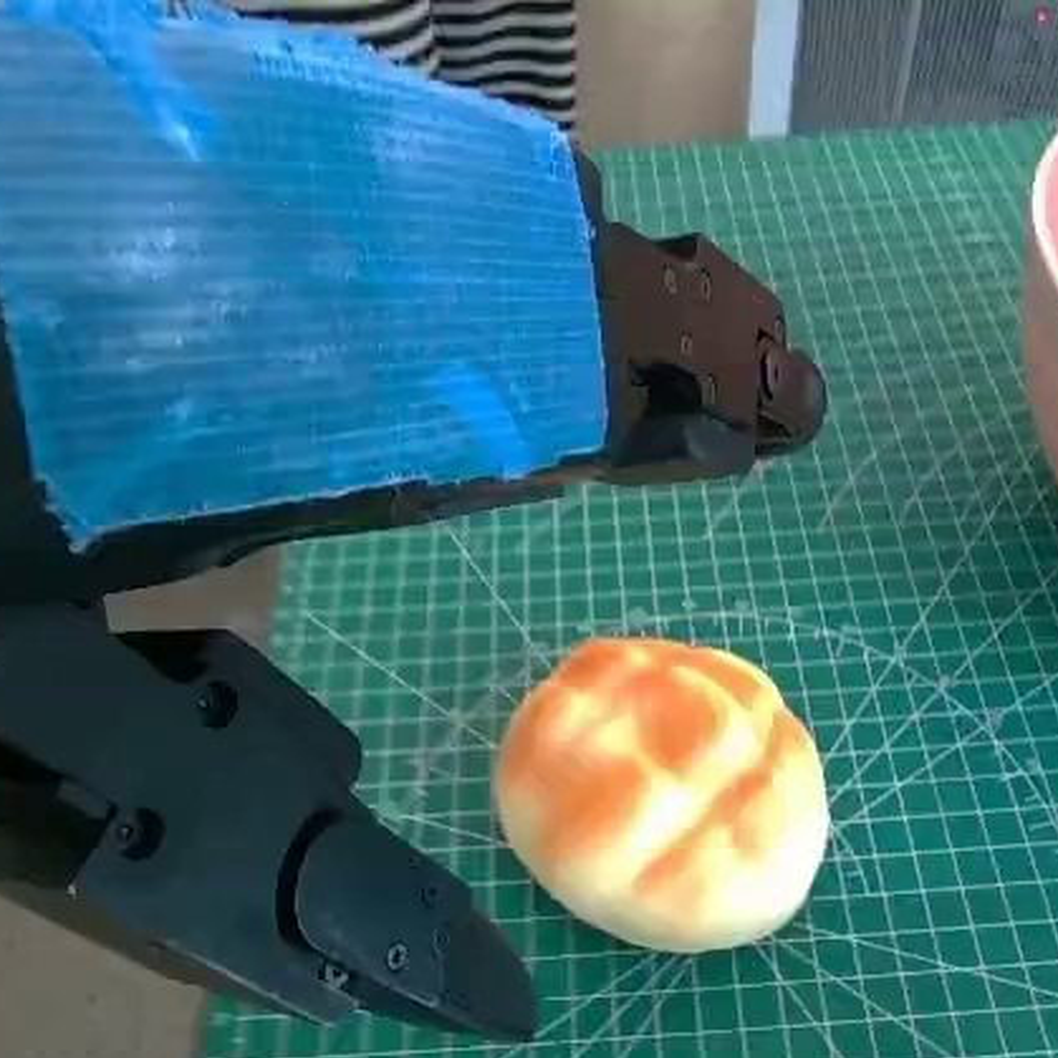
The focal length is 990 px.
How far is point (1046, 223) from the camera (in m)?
0.24
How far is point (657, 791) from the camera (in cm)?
20.9
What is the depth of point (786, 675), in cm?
27.9
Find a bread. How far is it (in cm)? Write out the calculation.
Location: (657, 789)
Edge pixels: (499, 766), (830, 825)
Size in the image = sqrt((830 - 499)^2 + (825 - 766)^2) = 336 px
Physical size ≈ 7.5 cm
Distance from the camera = focal length * physical size / size in the image = 990 * 7.5 / 336 = 22.1 cm
